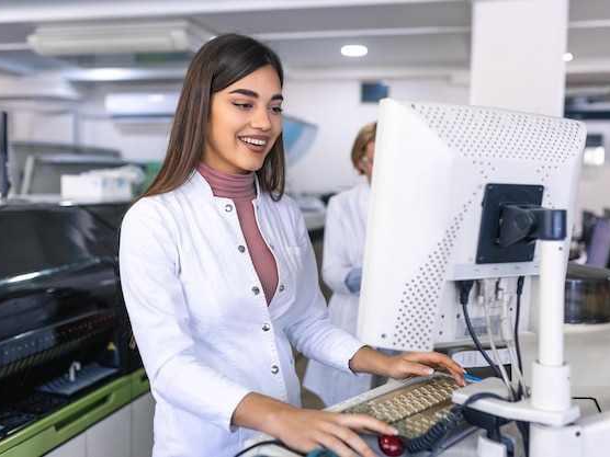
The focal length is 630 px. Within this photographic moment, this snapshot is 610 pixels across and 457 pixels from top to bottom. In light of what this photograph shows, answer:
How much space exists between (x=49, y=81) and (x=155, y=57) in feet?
7.07

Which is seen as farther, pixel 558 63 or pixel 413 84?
pixel 413 84

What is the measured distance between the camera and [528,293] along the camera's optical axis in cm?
107

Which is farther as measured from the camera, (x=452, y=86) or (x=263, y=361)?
(x=452, y=86)

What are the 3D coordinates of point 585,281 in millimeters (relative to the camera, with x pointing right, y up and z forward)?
(825, -155, 1849)

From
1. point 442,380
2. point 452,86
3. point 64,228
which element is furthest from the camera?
point 452,86

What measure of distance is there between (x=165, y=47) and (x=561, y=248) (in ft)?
10.5

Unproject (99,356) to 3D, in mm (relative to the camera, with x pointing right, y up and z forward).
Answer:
(-671, -419, 2078)

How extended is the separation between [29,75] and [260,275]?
17.3 ft

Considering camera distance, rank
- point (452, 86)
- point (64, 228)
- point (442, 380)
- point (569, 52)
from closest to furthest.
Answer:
point (442, 380) → point (64, 228) → point (569, 52) → point (452, 86)

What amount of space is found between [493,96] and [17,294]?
90.4 inches

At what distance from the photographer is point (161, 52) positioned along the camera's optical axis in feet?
12.5

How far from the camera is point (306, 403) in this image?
3.37 metres

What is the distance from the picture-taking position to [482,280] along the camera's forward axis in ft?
3.30

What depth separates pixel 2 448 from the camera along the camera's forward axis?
58.3 inches

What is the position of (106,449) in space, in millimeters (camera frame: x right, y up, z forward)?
(-599, -670, 1927)

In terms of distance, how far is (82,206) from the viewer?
2339mm

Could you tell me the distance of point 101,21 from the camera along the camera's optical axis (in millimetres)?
3575

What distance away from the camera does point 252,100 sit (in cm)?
127

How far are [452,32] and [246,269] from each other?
2.92 m

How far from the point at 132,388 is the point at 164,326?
107cm

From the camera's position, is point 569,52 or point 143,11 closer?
point 143,11

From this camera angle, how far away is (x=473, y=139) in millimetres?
937
